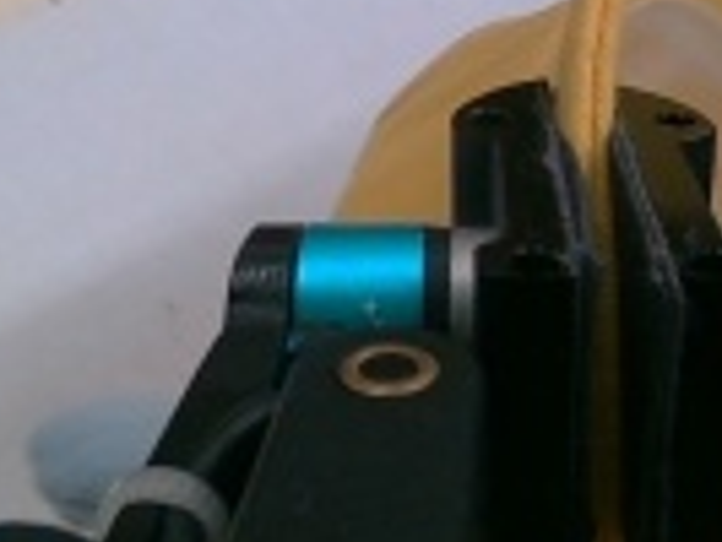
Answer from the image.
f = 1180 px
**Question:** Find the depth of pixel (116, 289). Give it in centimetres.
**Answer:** Close to 26.9 centimetres.

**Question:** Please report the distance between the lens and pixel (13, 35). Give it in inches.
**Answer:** 11.8 inches or so.

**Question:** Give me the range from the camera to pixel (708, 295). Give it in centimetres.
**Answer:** The camera is 7.8 centimetres from pixel (708, 295).

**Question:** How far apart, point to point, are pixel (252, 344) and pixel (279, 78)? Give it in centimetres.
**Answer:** Straight line: 24.3 centimetres.

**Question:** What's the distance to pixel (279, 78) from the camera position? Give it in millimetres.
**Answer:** Close to 320 millimetres.

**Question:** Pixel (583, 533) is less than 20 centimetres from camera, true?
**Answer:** yep

